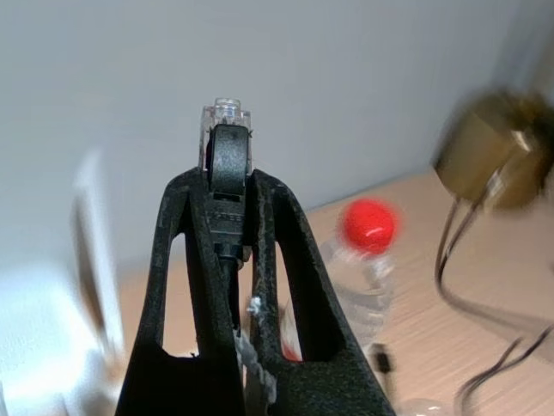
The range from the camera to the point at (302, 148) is 556 mm.
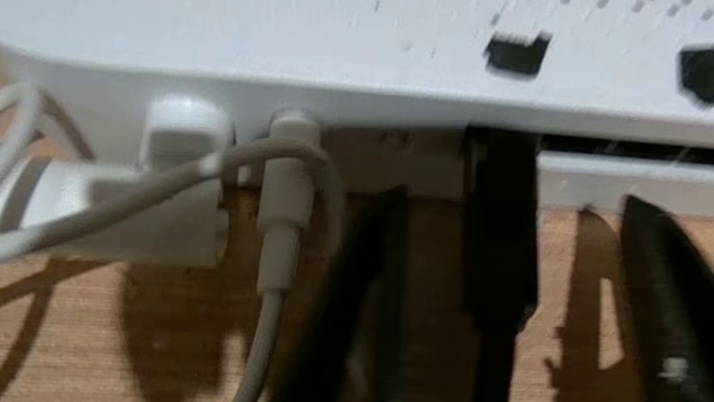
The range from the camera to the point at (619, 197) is 136 mm.
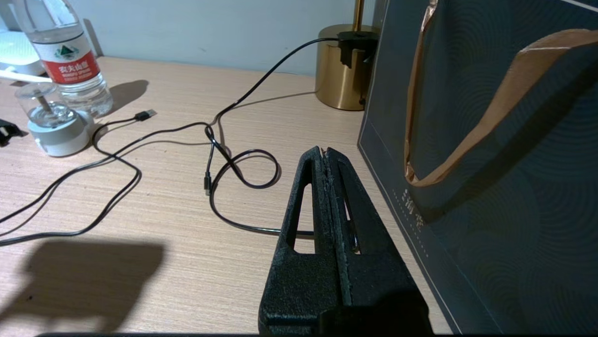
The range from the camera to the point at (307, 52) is 568 mm.
